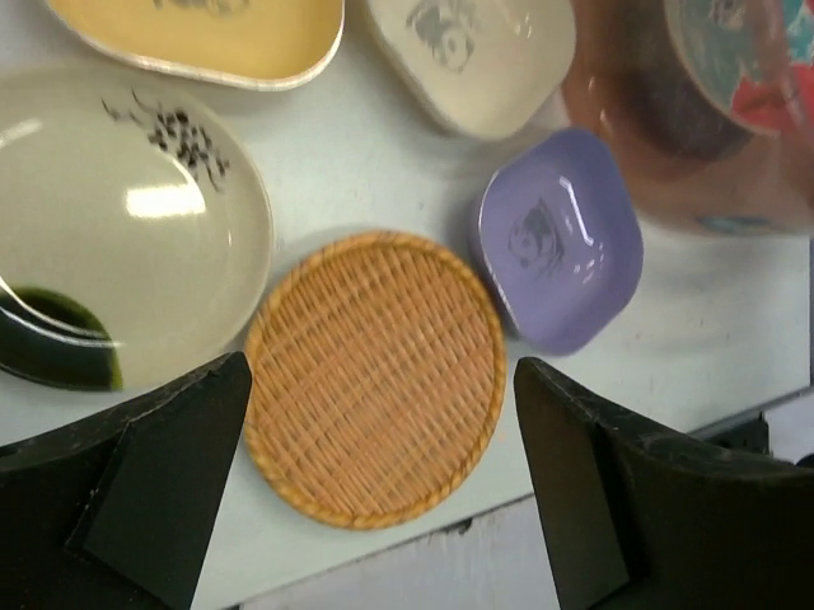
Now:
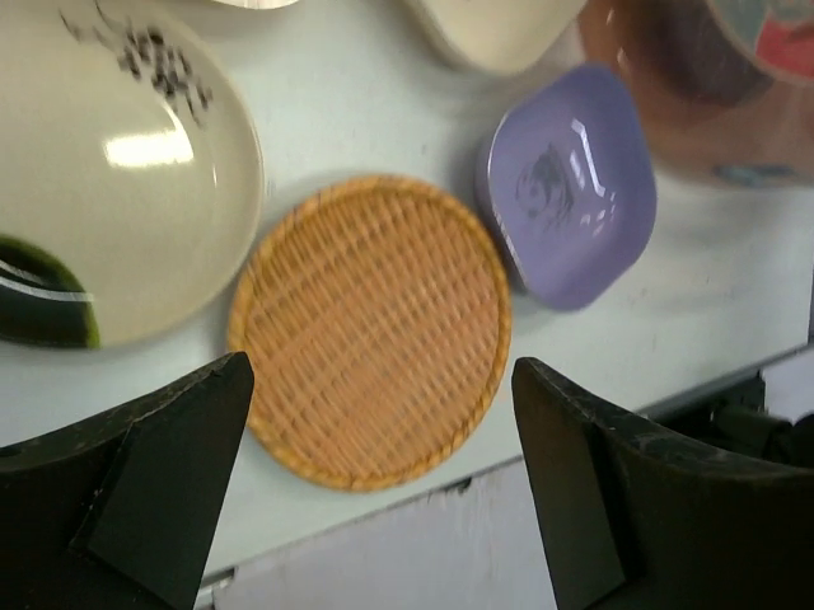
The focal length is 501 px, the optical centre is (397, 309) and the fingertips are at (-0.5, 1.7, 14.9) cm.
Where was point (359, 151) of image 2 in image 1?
[360, 210]
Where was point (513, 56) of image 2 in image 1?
[501, 122]
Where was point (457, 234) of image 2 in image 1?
[452, 283]
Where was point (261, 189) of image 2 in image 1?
[271, 246]
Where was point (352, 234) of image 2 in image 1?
[354, 285]
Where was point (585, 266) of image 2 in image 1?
[578, 311]
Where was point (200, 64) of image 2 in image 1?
[218, 136]
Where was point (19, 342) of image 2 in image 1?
[53, 385]
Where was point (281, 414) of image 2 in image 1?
[286, 453]
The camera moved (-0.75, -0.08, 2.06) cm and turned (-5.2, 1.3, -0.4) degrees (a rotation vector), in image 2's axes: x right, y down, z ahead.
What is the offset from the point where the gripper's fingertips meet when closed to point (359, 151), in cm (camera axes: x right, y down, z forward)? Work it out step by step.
Same point in image 1: (360, 210)
Lens distortion: small, but there's too little parallax to triangulate reliably
Depth by eye ≈ 28.1 cm
Right of the camera = (x - centre x) * depth / focal length = (359 - 397) * 28.1 / 501 = -2.1 cm
Down from the camera = (y - centre y) * depth / focal length = (151 - 309) * 28.1 / 501 = -8.9 cm
Offset = (right, down, depth) - fingertips = (-2.1, -8.9, 28.1) - (-0.5, 1.7, 14.9) = (-1.6, -10.6, 13.2) cm
Would closing now pinch that exact spot? no
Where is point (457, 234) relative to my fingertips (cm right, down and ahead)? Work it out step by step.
Same point in image 1: (452, 283)
Lens distortion: small
With the camera's turn undone = (452, 283) rotated by (5.2, -1.3, 0.4) degrees = (441, 238)
Parallax in x = 441 - 457 = -16 px
Pixels from centre = 441 - 397 = 44 px
Depth = (focal length * move right - pixels from centre * move ahead) / parallax = (501 * (-0.75) - 44 * 2.06) / (-16) = (-375.75 - 90.64) / (-16) = -466.39 / (-16) = 29.1 cm
Right of the camera = (x - centre x) * depth / focal length = (457 - 397) * 29.1 / 501 = 3.5 cm
Down from the camera = (y - centre y) * depth / focal length = (234 - 309) * 29.1 / 501 = -4.4 cm
Offset = (right, down, depth) - fingertips = (3.5, -4.4, 29.1) - (-0.5, 1.7, 14.9) = (4.0, -6.1, 14.2) cm
Would closing now pinch that exact spot? no
